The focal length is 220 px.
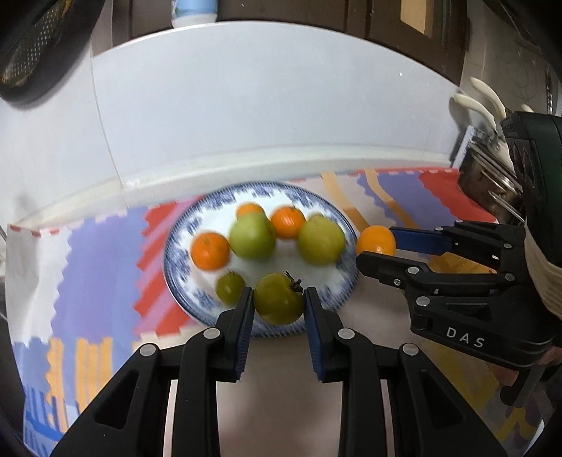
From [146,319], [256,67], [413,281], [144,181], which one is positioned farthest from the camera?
[144,181]

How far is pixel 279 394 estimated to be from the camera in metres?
0.140

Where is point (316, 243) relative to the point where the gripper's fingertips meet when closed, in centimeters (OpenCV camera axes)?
(3.6, -3.0, 7.1)

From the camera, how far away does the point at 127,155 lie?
0.227 m

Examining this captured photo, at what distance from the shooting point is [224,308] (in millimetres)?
183

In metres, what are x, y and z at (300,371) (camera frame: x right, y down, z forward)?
(0.019, 0.110, 0.154)

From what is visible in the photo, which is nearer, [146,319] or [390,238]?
[390,238]

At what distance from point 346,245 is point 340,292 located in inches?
2.49

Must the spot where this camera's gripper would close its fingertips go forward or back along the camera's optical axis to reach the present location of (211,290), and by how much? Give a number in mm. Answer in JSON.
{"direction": "forward", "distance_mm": 68}

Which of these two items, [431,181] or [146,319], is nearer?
[146,319]

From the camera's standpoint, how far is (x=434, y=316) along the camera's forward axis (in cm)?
7.6

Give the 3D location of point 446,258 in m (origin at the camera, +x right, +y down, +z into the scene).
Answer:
(0.244, 0.029, 0.242)

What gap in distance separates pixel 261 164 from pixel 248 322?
0.250m

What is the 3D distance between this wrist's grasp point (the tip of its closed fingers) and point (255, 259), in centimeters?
9.5

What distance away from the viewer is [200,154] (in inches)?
10.59

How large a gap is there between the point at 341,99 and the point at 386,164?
0.164 m

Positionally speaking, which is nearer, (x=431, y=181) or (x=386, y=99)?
(x=386, y=99)

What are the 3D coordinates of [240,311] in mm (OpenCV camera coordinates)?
(-17, 33, 93)

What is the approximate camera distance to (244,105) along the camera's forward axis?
0.782 feet

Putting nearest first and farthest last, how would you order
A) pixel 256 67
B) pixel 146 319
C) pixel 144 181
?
pixel 146 319 < pixel 256 67 < pixel 144 181

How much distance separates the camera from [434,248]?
0.138 m

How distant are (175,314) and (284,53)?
32.1cm

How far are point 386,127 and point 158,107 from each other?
36.2cm

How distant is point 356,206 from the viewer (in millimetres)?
306

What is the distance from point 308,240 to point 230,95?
202 millimetres

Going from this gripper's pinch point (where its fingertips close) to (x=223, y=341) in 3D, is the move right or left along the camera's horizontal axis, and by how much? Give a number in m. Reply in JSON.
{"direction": "left", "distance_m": 0.021}

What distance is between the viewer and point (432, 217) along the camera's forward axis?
304 millimetres
